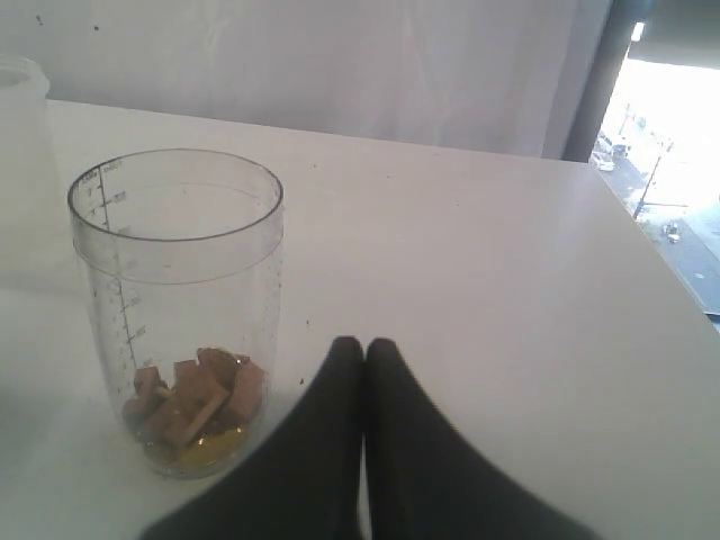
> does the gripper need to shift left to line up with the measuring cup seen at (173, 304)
Yes
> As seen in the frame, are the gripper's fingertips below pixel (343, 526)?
No
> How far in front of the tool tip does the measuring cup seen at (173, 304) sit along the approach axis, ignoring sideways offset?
0.086 m
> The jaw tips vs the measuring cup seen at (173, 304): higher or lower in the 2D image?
Lower
